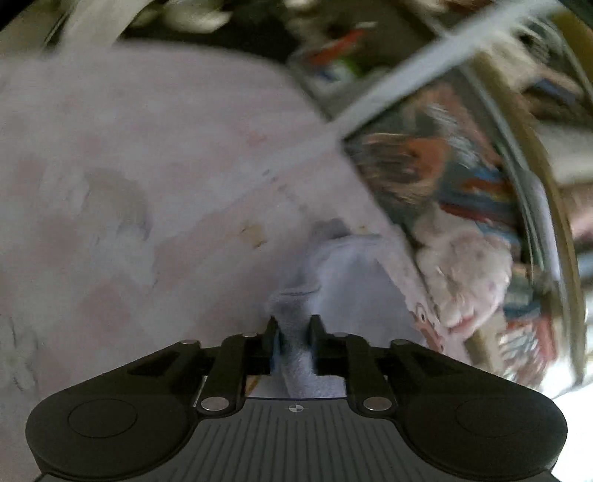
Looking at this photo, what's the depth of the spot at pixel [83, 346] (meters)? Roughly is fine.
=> 0.10 m
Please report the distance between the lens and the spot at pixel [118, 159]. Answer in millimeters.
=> 154 mm
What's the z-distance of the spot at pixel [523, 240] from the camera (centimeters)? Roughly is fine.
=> 46 cm
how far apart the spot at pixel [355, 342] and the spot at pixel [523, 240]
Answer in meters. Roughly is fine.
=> 0.60 m
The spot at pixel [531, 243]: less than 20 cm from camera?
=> No
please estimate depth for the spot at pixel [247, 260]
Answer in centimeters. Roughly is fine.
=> 20 cm
